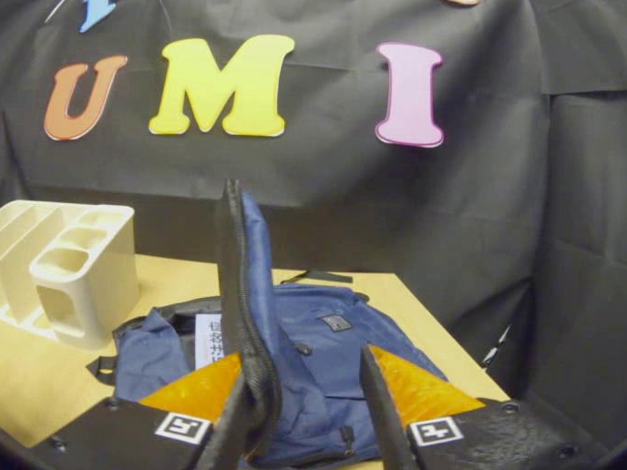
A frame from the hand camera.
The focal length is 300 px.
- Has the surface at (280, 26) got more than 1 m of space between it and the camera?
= nope
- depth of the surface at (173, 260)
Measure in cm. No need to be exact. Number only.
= 74
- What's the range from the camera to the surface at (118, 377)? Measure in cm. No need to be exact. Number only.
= 28
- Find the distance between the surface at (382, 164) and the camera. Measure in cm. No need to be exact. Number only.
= 67
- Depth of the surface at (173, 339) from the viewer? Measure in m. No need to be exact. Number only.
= 0.39
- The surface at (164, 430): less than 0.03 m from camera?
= nope
